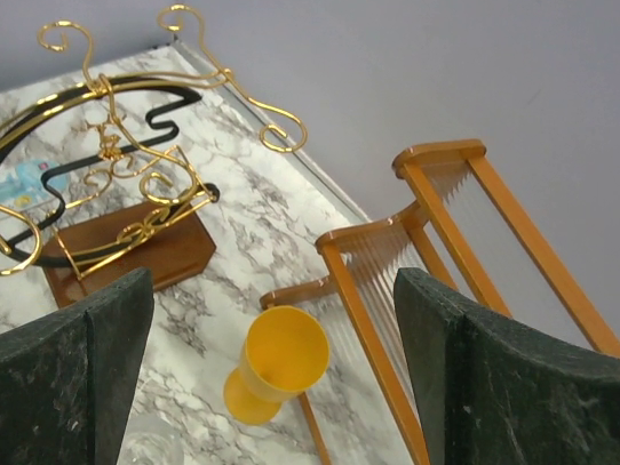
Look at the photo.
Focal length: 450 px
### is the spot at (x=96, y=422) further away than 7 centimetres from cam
yes

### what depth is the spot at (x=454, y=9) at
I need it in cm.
52.4

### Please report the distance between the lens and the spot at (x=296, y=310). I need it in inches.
17.9

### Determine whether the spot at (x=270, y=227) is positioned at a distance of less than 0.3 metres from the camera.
no

